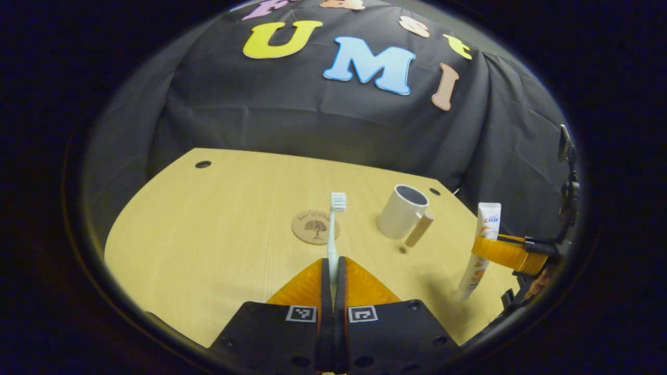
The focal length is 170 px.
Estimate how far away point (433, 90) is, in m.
0.548
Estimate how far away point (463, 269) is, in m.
0.281
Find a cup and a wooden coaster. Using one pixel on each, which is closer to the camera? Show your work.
Cup: at (406, 206), depth ≈ 31.1 cm
Wooden coaster: at (309, 222), depth ≈ 34.2 cm
Depths: 31.1 < 34.2
Closer to the camera: cup
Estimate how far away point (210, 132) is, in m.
0.603
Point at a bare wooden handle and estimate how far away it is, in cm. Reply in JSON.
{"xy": [427, 219], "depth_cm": 26.8}
